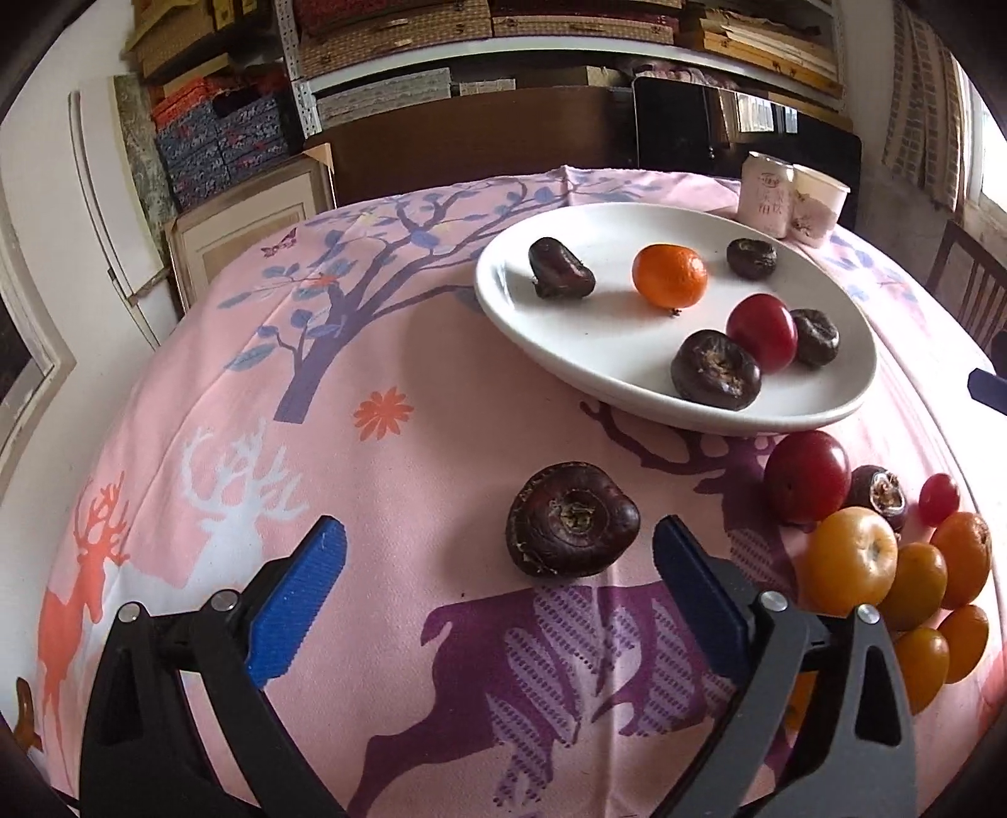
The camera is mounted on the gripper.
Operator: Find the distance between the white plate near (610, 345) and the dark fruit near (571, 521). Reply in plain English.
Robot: The direct distance between the white plate near (610, 345) and the dark fruit near (571, 521) works out to 112 millimeters.
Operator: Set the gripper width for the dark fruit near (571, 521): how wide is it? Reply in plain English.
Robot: A grasp on the dark fruit near (571, 521) requires a jaw opening of about 42 millimeters.
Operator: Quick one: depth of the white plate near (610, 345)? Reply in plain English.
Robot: The camera is separated from the white plate near (610, 345) by 197 millimeters.
